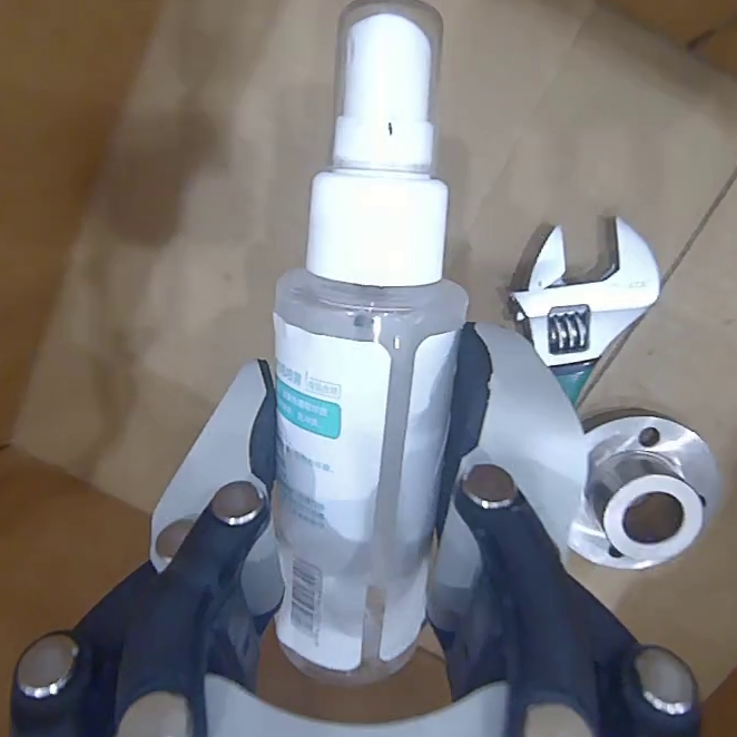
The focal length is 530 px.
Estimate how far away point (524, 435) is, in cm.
9.7
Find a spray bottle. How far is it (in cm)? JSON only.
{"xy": [371, 317], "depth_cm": 9.6}
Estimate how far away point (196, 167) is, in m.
0.164
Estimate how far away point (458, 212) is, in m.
0.163
